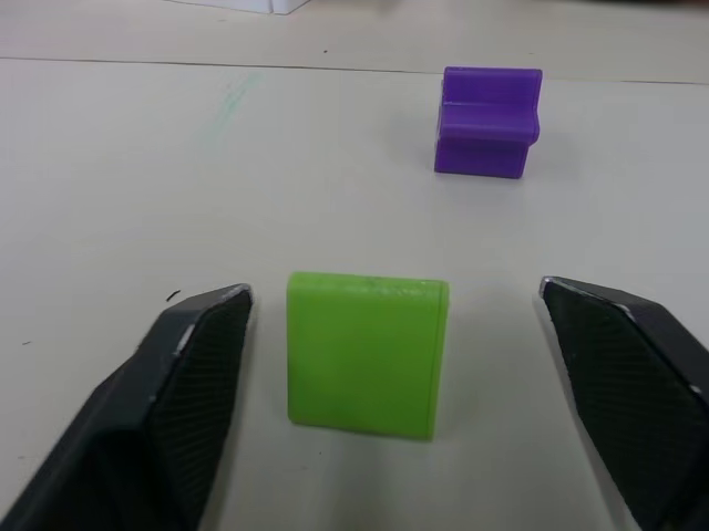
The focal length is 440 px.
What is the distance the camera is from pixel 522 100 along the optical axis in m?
0.138

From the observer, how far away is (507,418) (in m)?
0.088

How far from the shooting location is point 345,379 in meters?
0.084

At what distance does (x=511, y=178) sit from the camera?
0.481 ft

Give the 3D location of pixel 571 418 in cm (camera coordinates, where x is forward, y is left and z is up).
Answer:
(8.8, -4.4, -3.2)

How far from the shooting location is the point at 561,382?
93 mm

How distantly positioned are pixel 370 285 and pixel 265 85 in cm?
15.3

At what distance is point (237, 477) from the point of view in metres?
0.082

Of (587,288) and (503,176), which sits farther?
(503,176)

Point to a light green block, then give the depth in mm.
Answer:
[366,354], 82 mm

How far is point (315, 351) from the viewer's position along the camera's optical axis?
0.083 meters

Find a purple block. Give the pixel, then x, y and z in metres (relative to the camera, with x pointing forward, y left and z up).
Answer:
(489, 122), at (0.135, -0.042, 0.044)

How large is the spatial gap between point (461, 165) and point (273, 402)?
0.098 metres

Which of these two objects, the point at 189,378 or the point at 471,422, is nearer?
the point at 189,378

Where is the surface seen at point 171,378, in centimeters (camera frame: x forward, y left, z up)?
(6.1, 2.6, -1.7)

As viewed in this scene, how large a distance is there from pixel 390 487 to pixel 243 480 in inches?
1.10

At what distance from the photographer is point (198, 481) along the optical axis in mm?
68

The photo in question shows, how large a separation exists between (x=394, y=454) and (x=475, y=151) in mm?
97
